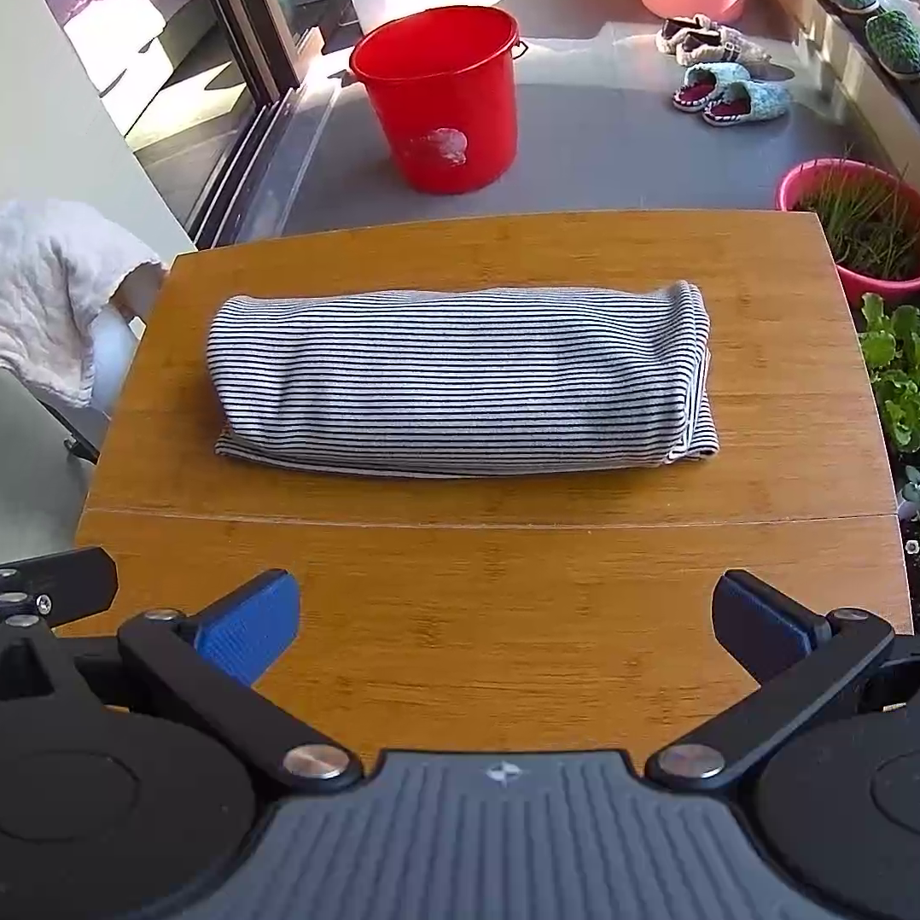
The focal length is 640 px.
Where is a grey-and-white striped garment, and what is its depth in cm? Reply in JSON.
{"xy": [485, 382], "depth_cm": 37.7}
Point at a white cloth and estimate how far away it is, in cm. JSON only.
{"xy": [29, 275], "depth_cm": 39.2}
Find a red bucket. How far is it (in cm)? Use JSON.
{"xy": [409, 63], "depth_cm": 121.9}
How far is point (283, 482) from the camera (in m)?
0.421
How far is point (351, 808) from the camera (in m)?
0.051
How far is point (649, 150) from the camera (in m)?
1.309
